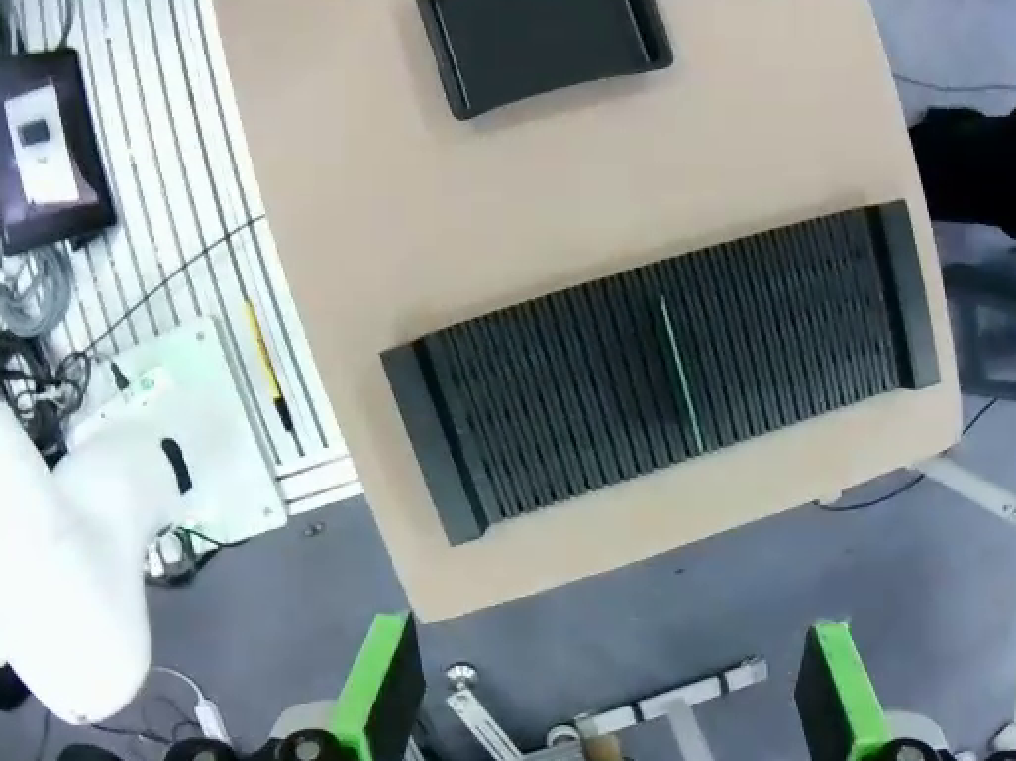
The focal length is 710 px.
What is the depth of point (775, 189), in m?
0.611
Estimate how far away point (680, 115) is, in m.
0.582
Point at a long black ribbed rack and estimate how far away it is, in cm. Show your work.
Pixel: (561, 409)
Edge pixels: (638, 268), (701, 454)
Apparent size = √((701 − 638)² + (454 − 268)²) = 196 px
Physical size ≈ 17.5 cm
Depth = focal length × physical size ÷ apparent size = 710 × 17.5 ÷ 196 = 63.4 cm
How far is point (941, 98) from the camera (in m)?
1.453
